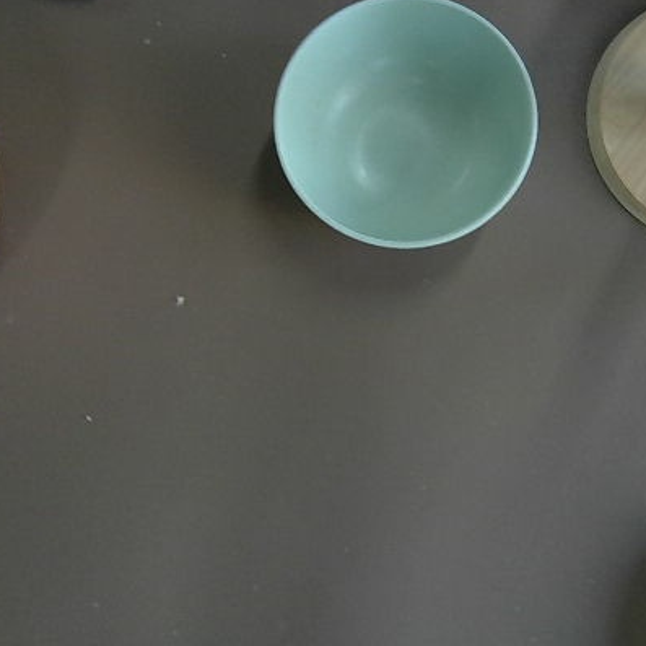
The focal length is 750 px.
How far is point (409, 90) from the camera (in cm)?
43.2
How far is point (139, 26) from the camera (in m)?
0.448
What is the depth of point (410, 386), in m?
0.426
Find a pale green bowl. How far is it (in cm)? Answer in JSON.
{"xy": [405, 109], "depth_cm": 43.4}
